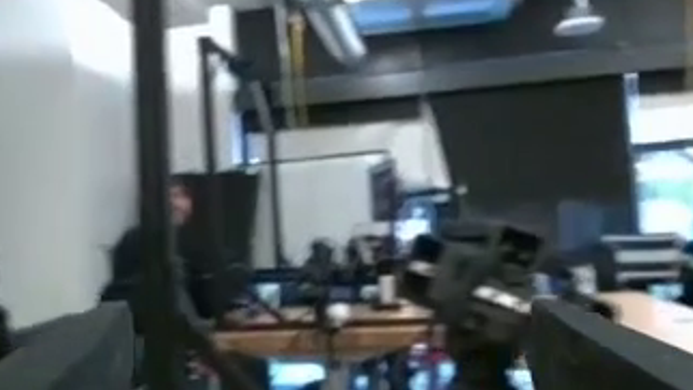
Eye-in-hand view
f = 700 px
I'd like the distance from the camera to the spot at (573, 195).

510.3 cm.

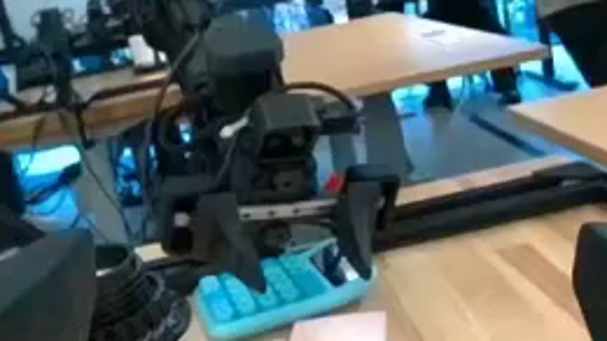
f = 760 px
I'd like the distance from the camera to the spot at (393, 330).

62.8 cm.

